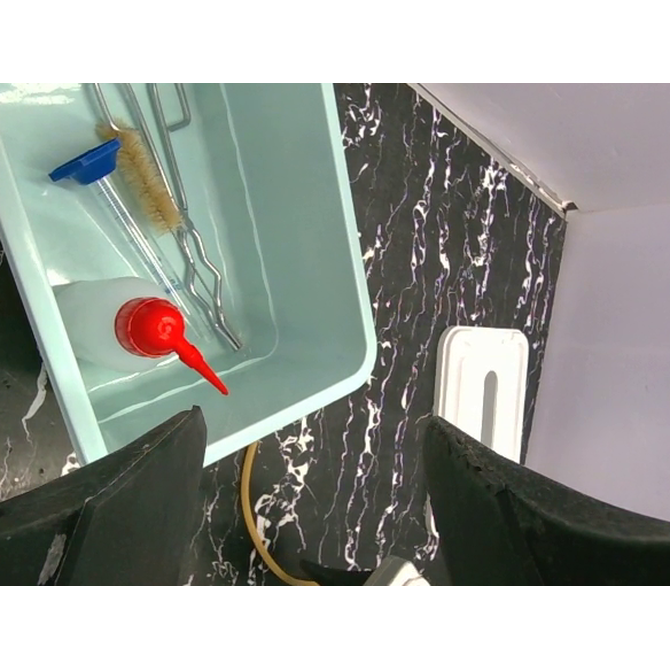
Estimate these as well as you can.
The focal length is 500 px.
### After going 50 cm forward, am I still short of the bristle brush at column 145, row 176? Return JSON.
{"value": false}

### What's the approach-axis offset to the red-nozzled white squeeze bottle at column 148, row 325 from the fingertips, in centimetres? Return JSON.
{"value_cm": 9.6}

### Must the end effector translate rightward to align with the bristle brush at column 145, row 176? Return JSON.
{"value": false}

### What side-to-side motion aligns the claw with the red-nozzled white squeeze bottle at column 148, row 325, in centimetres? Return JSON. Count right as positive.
{"right_cm": -8.6}

